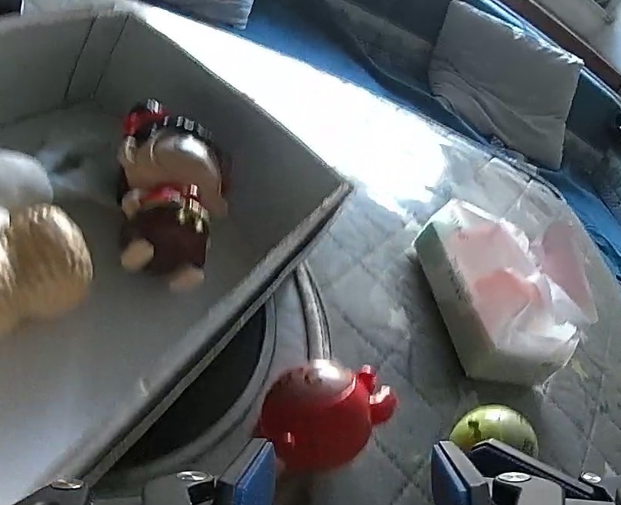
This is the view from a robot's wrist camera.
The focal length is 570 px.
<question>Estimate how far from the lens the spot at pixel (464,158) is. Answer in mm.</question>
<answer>Approximately 635 mm.</answer>
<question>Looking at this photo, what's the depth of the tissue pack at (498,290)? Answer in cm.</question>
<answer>Approximately 35 cm.</answer>
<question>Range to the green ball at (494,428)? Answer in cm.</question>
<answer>Approximately 27 cm.</answer>
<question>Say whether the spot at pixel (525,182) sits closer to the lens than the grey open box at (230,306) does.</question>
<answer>No.</answer>
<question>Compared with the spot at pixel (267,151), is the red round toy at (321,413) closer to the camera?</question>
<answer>Yes.</answer>
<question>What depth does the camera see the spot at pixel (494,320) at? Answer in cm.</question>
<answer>Approximately 34 cm.</answer>
